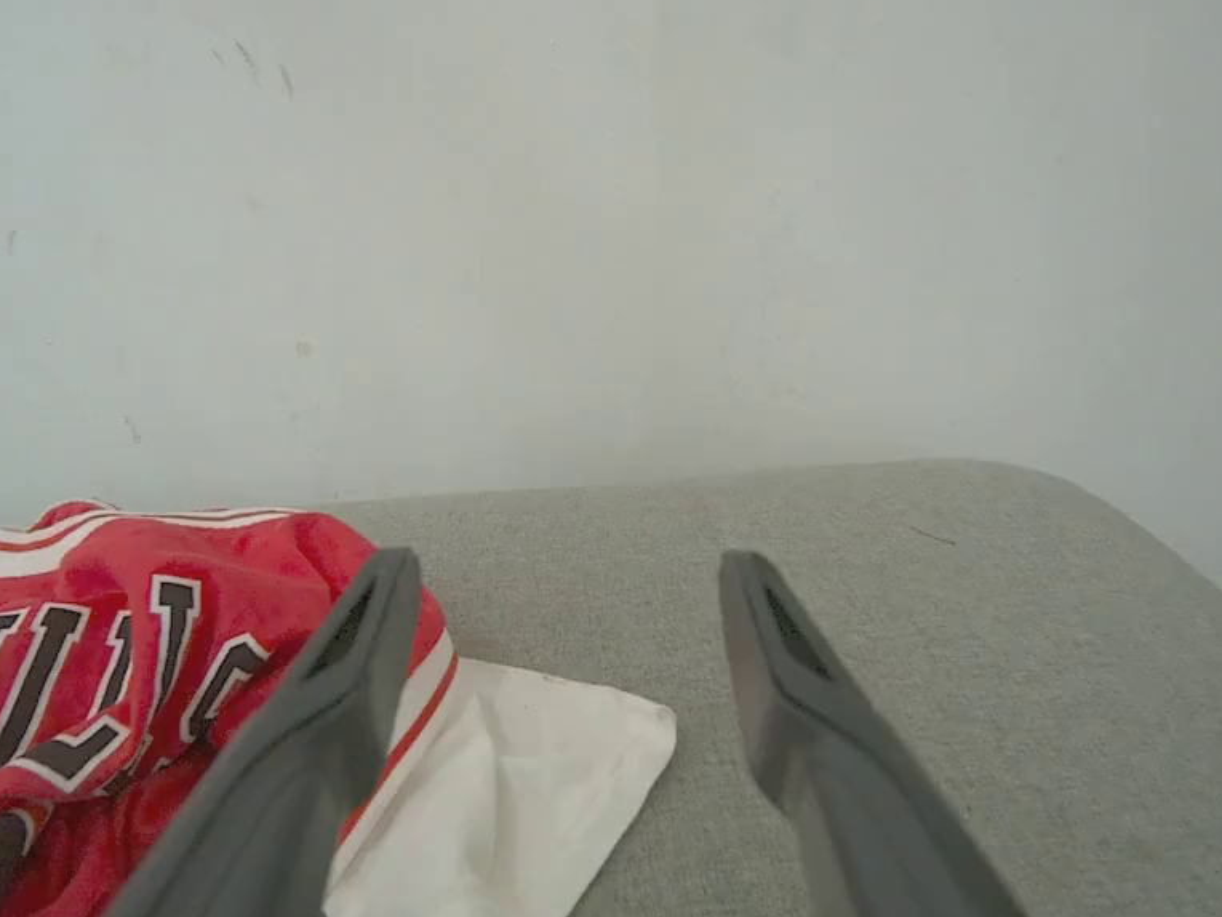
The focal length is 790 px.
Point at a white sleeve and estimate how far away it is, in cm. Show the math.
Location: (522, 791)
Edge pixels: (401, 776), (588, 883)
Span in pixels = √((588 − 401)² + (883 − 776)²) = 215 px
Actual span ≈ 6.2 cm
Depth = focal length × actual span ÷ span in pixels = 790 × 6.2 ÷ 215 = 22.8 cm
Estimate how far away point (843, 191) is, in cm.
46.5
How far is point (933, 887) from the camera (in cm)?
6.3
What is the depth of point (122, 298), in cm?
47.7
